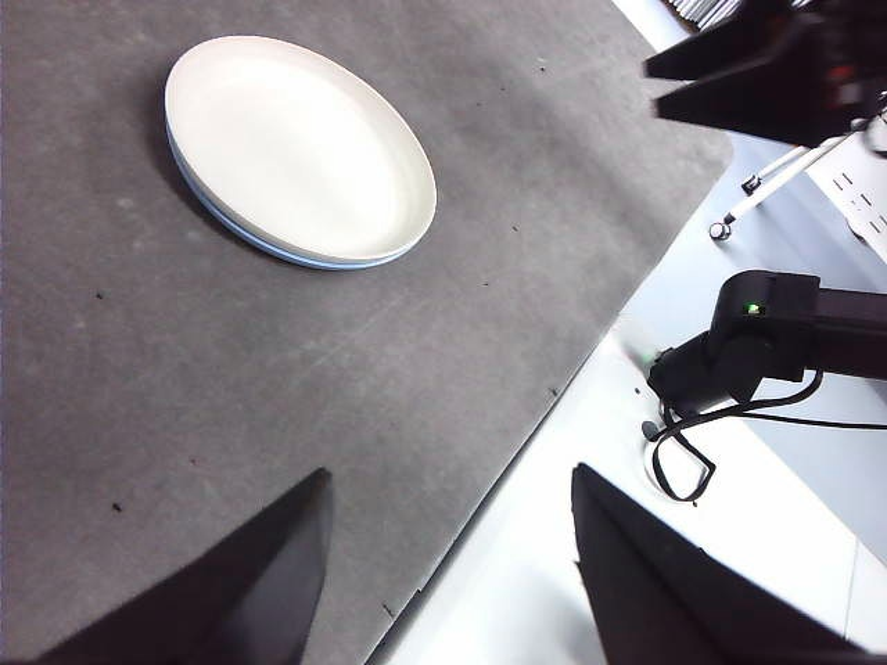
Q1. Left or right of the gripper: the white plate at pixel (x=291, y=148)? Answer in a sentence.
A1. To bring the tool in line with the white plate at pixel (x=291, y=148), nudge it left.

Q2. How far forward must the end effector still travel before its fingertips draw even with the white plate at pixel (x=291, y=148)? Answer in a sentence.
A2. The gripper's remaining advance to be level with the white plate at pixel (x=291, y=148) is 398mm.

